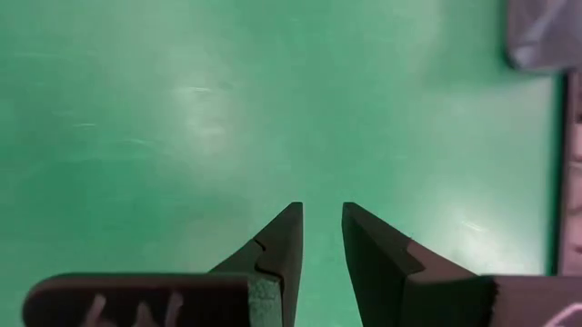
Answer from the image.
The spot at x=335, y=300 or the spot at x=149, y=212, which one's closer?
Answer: The spot at x=149, y=212.
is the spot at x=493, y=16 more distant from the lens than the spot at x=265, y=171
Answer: Yes.
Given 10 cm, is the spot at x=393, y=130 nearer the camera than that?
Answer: No.
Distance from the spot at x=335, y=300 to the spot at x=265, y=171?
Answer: 9.8 cm.
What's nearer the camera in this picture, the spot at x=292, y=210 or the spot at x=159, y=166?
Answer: The spot at x=292, y=210.
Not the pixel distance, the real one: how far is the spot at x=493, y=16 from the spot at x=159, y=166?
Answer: 29.1 cm.
